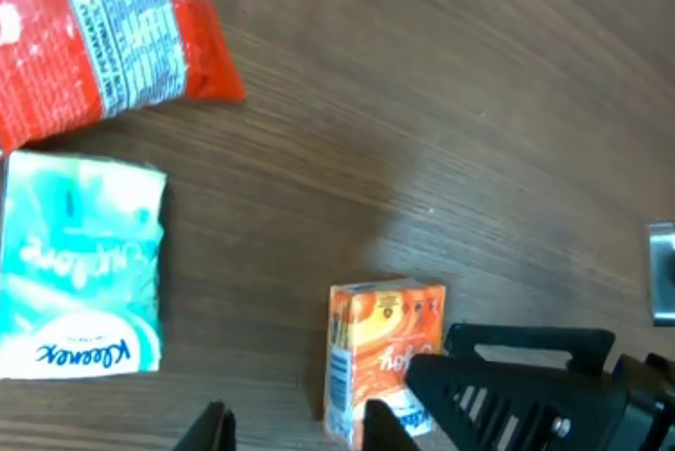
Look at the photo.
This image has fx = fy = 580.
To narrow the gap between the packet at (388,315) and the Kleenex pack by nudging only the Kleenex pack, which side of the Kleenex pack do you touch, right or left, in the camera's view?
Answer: Left.
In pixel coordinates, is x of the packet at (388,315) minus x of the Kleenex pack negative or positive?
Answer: Positive.
